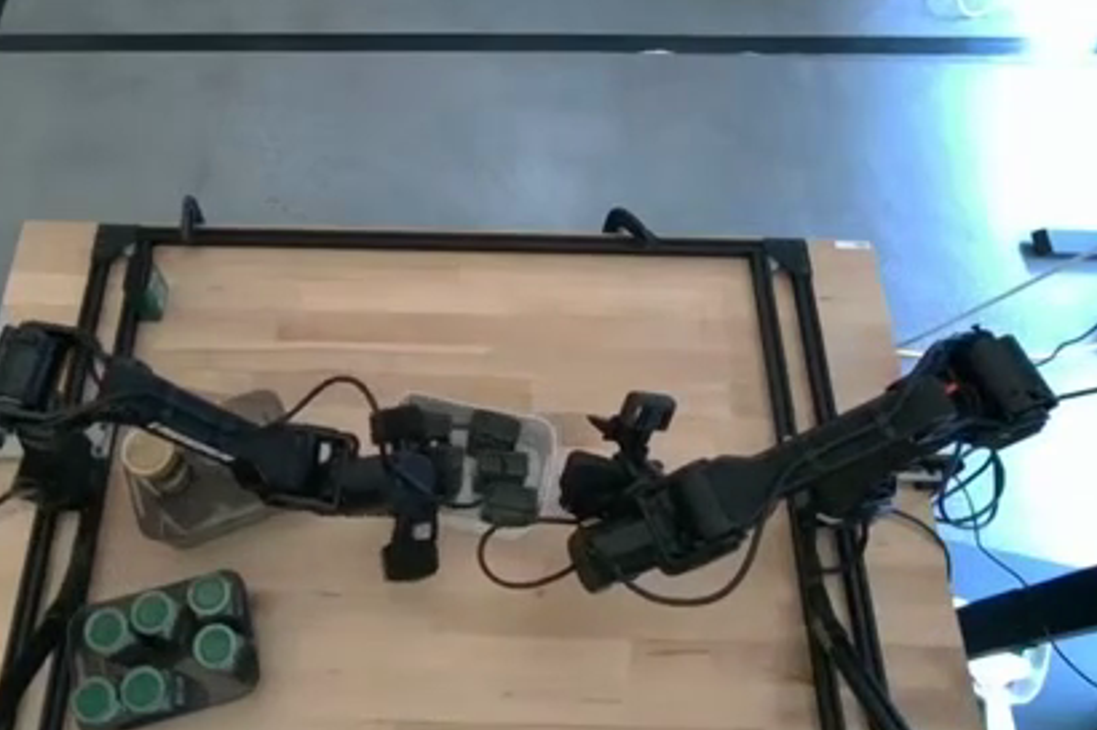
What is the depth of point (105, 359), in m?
0.709
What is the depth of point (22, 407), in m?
0.693
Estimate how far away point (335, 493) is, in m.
0.818
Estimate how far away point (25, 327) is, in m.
0.716
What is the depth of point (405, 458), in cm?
81.6
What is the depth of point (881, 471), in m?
0.854
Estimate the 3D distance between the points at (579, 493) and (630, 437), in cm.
8.4
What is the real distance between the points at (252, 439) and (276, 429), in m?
0.028
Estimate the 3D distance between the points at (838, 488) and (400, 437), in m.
0.473
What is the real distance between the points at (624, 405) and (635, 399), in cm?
1.5
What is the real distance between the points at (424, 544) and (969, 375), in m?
0.529
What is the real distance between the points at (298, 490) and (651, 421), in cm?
35.5
